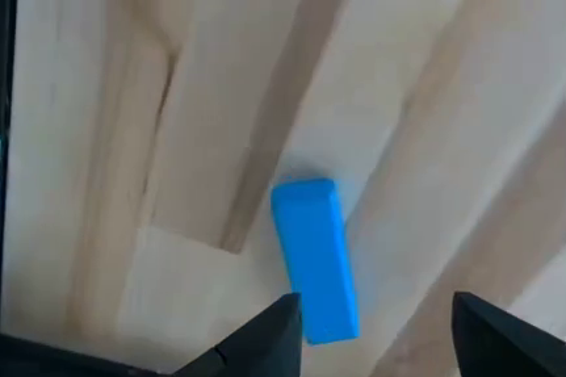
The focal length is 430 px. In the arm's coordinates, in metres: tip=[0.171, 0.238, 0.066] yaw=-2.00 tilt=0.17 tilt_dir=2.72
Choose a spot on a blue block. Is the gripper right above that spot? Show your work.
Blue block: pixel (305, 201)
Going straight down, the gripper lands at: (368, 191)
Offset right in the picture ~ -0.024 m
Offset up in the picture ~ 0.002 m
Picture right, in the arm's axes = (cos(yaw), sin(yaw)) = (cos(-2.00), sin(-2.00)) = (-0.416, -0.909)
Picture up, in the arm's axes = (-sin(yaw), cos(yaw)) = (0.909, -0.416)
Move = offset right * picture right + offset up * picture up = -0.024 * (-0.416, -0.909) + 0.002 * (0.909, -0.416) = (0.012, 0.021) m
Goal = tip + move = (0.171, 0.238) + (0.012, 0.021) = (0.183, 0.259) m
Distance to move = sqrt(0.012**2 + 0.021**2) = 0.024 m
Lined up (within 0.02 m)? 0.024 >= 0.02, so no
